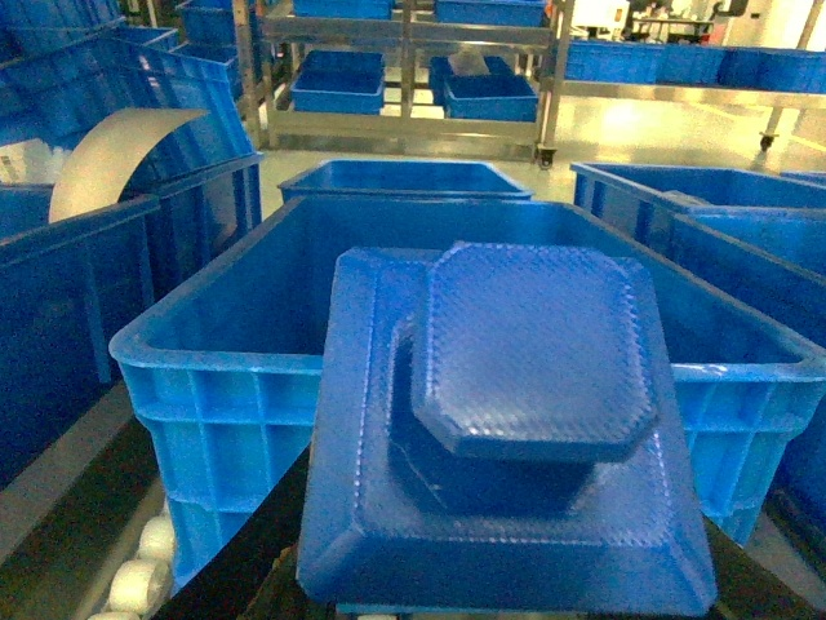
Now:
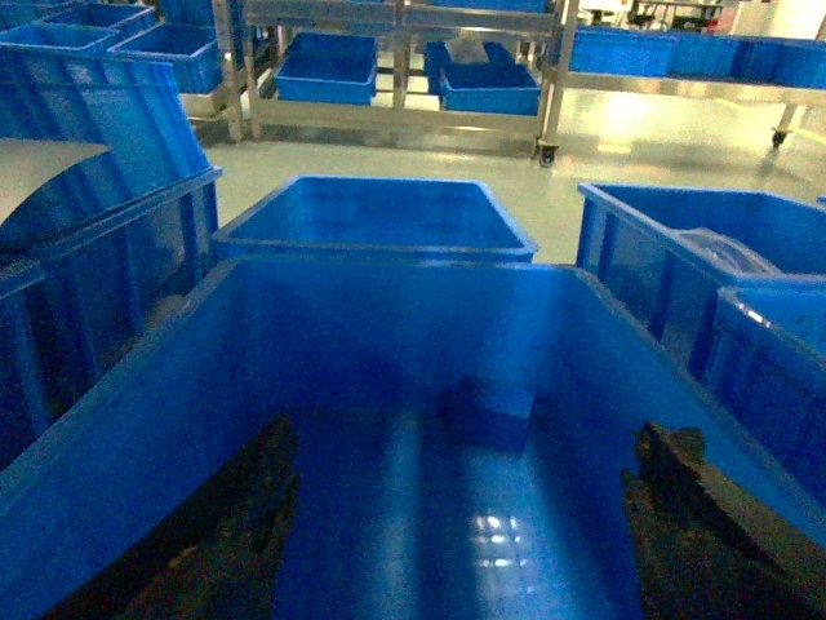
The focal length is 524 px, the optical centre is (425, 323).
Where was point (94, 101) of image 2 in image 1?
[177, 87]
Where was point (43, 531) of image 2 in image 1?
[231, 301]
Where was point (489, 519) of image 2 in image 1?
hidden
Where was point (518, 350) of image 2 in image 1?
hidden
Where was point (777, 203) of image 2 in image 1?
[744, 176]
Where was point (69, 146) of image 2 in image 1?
[179, 111]
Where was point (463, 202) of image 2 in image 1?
[472, 180]
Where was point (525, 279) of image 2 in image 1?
[525, 209]
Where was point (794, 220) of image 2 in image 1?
[758, 189]
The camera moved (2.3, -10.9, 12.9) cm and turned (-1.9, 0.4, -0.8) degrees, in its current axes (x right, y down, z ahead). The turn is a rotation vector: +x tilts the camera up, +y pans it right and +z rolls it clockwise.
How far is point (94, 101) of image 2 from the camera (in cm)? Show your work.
Match in image 1: (177, 87)
Lens distortion: small
Without the rotation = (177, 87) rotated by (1.9, -0.4, 0.8) degrees = (172, 61)
Disparity in x = 172 - 94 = 78 px
Pixels from centre = 172 - 425 = -253 px
Depth = (focal length * move right - pixels from centre * move ahead) / disparity = (524 * 2.3 - (-253) * 12.9) / 78 = (1205.2 - (-3263.7)) / 78 = 4468.9 / 78 = 57.3 cm
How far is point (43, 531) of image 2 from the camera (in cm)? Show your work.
Match in image 1: (231, 301)
Lens distortion: small
Without the rotation = (231, 301) rotated by (1.9, -0.4, 0.8) degrees = (227, 281)
Disparity in y = 281 - 531 = -250 px
Pixels from centre = 281 - 323 = -42 px
Depth = (focal length * move down - pixels from centre * move ahead) / disparity = (524 * (-10.9) - (-42) * 12.9) / (-250) = (-5711.6 - (-541.8)) / (-250) = -5169.8 / (-250) = 20.7 cm
